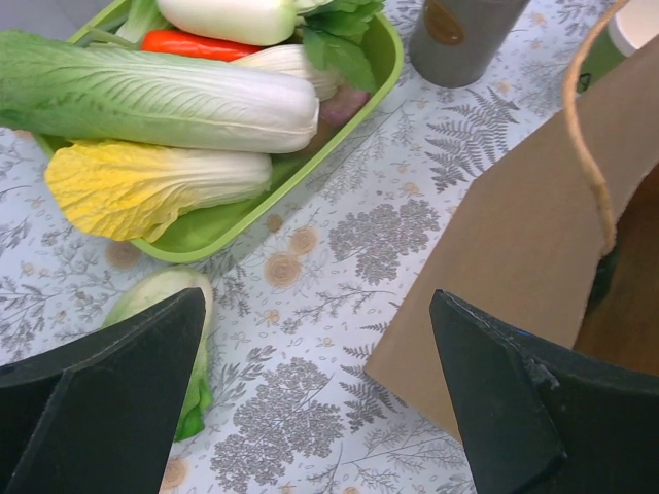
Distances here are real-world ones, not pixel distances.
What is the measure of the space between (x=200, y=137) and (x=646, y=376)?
35.2 centimetres

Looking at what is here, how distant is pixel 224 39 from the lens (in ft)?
1.31

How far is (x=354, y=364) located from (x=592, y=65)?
43.2cm

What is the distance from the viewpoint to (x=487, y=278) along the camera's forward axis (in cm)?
26.6

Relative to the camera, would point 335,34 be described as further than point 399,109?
No

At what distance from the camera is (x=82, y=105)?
335 mm

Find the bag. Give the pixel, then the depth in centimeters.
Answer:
[494,278], 25.4 centimeters

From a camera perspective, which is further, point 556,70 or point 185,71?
point 556,70

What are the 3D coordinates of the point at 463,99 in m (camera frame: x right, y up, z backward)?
(0.178, 0.189, -0.502)

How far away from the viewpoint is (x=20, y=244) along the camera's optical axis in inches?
17.98

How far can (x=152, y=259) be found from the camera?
0.46m

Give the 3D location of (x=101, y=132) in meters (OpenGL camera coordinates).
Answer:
(-0.195, 0.105, -0.354)

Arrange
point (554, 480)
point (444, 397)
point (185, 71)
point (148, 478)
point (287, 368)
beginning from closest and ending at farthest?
point (554, 480) < point (148, 478) < point (444, 397) < point (185, 71) < point (287, 368)

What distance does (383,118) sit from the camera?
0.49 m

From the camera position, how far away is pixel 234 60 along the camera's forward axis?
0.40m

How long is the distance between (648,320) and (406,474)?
0.27 metres

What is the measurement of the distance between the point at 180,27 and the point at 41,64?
127 millimetres

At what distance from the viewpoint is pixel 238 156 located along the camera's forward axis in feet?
1.29
